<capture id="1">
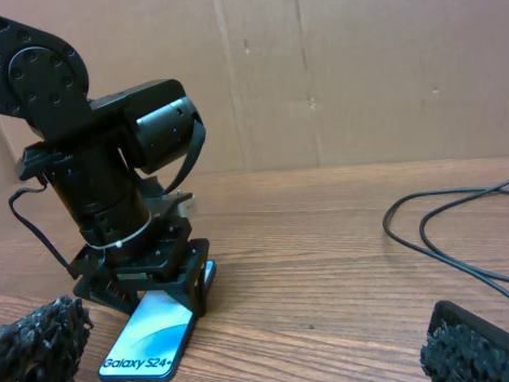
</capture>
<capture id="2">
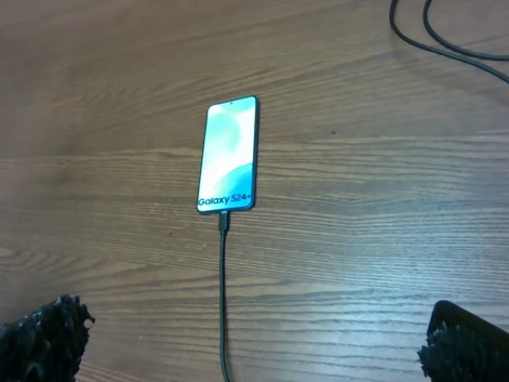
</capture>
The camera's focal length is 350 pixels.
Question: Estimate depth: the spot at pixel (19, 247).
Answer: approximately 544 mm

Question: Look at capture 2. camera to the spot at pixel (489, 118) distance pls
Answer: approximately 343 mm

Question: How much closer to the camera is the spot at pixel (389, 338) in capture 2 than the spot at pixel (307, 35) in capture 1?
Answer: 252 mm

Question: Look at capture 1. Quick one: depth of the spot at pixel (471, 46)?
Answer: approximately 483 mm

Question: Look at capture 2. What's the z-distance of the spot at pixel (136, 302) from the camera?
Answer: approximately 422 mm

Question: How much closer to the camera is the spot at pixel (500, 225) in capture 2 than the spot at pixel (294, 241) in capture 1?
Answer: 143 mm

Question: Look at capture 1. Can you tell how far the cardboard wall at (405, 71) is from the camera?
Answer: approximately 527 mm

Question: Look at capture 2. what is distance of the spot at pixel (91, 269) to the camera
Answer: approximately 469 mm

